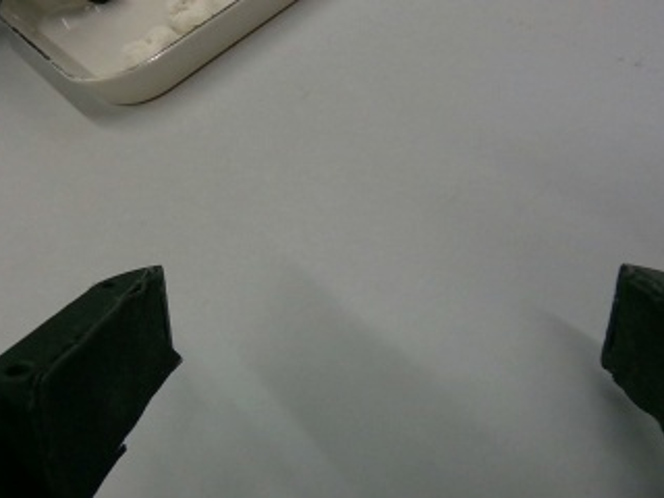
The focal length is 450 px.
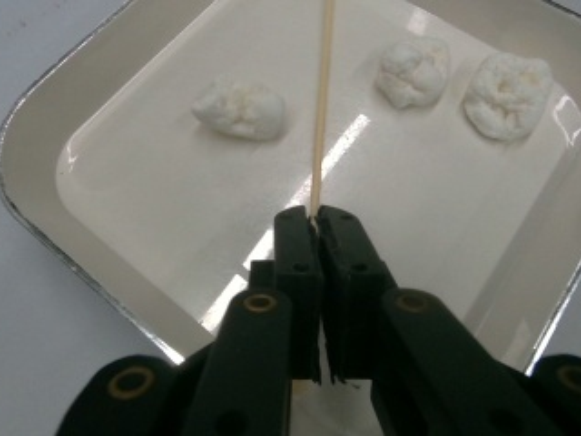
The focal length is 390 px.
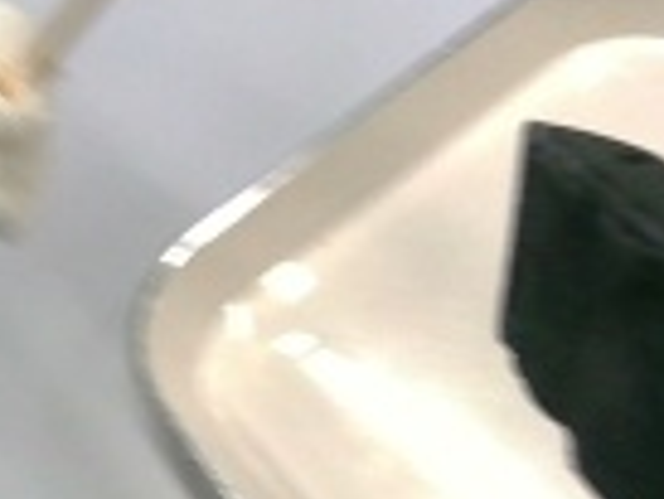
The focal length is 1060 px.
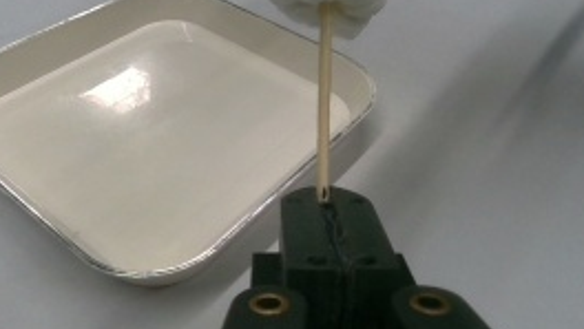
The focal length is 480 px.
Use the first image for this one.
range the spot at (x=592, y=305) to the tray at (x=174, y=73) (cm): 17.8
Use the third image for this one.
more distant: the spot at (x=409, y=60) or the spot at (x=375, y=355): spot at (x=409, y=60)
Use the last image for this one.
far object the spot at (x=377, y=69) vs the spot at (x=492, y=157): spot at (x=377, y=69)
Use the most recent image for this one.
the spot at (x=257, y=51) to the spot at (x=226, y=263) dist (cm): 13.0
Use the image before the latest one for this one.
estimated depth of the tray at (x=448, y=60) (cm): 24.5
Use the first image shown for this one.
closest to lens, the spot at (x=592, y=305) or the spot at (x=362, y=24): spot at (x=592, y=305)
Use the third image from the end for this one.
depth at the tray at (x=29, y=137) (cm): 11.1
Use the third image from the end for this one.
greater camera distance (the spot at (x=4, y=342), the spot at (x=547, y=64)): spot at (x=547, y=64)
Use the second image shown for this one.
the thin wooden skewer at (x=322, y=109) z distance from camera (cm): 13.1
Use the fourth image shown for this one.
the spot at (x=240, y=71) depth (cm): 24.6
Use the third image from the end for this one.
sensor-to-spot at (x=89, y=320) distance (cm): 10.8
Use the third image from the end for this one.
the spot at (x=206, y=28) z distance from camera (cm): 14.1
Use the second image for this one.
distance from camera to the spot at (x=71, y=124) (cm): 12.2
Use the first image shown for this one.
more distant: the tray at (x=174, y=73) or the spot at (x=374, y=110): tray at (x=174, y=73)
